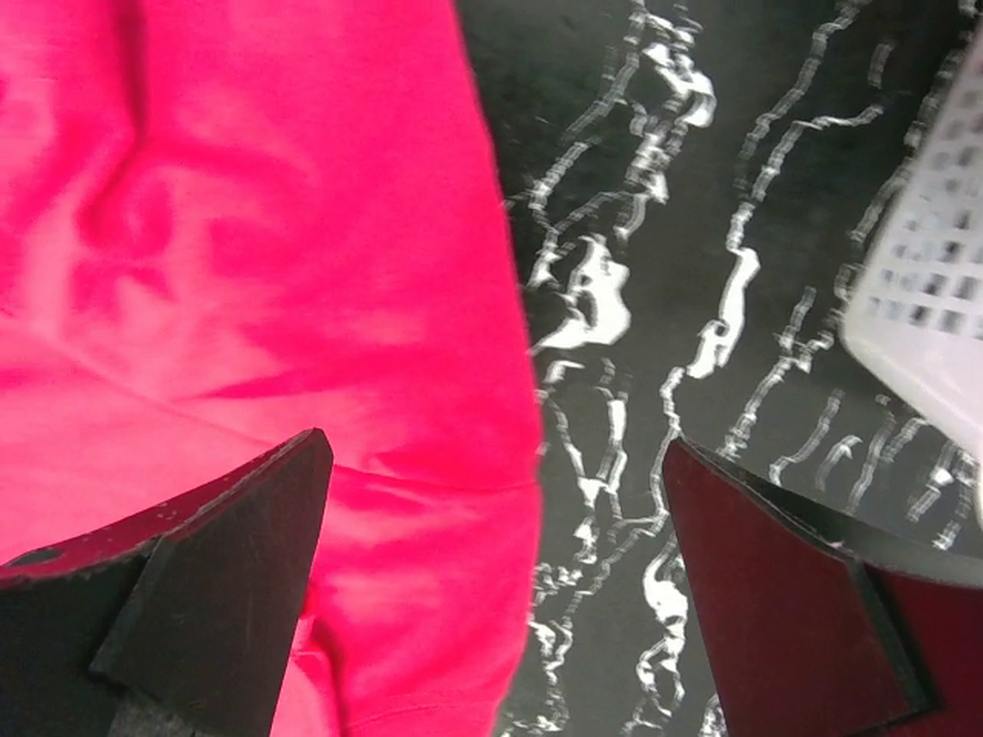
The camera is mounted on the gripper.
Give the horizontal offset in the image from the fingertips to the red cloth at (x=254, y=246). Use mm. 75 millimeters left
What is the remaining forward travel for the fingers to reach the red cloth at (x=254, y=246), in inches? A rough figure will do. 3 inches
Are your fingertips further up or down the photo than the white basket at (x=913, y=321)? down
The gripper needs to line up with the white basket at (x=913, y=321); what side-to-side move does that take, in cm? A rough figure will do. 14 centimeters right
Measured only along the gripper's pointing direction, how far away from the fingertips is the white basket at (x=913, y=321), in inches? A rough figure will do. 2 inches
